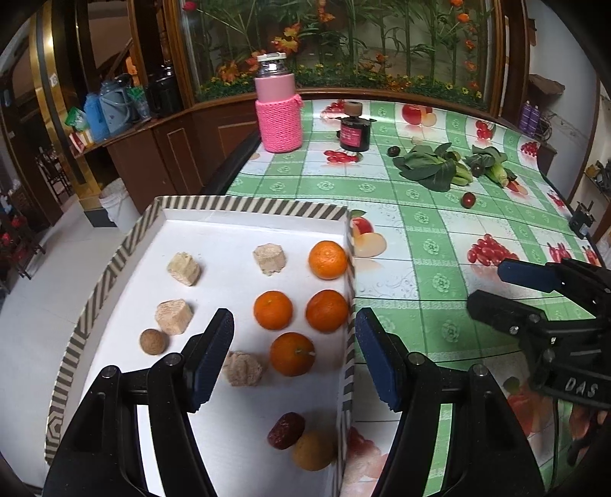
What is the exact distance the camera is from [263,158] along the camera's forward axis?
39.7 centimetres

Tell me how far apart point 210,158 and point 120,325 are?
132.9 cm

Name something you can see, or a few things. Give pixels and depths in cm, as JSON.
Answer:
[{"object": "pink-sleeved flask", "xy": [278, 111], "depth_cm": 34.1}, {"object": "tan round fruit", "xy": [313, 450], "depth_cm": 10.1}, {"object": "brown ball", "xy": [154, 341], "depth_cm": 14.9}, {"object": "dark jar", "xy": [355, 132], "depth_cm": 36.4}, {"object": "red jujube", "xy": [285, 429], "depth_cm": 11.5}]

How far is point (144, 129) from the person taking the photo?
0.956 meters

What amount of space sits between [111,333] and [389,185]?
382mm

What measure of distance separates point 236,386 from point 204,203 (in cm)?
18.8

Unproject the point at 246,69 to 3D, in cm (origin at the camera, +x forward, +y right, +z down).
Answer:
(92.6, -24.3, -92.4)

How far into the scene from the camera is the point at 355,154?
0.385 metres

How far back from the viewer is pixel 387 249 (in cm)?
23.2

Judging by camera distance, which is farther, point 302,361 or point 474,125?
point 474,125

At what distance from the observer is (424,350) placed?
157 mm

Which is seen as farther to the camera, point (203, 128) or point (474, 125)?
point (203, 128)

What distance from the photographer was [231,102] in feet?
3.322

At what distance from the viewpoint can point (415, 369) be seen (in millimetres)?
67

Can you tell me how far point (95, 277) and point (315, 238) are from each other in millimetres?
1746

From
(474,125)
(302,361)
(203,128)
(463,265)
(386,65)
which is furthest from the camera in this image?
(203,128)

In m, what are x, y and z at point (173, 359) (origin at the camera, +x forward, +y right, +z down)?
(0.072, -0.044, 0.040)

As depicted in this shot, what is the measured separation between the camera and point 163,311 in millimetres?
167
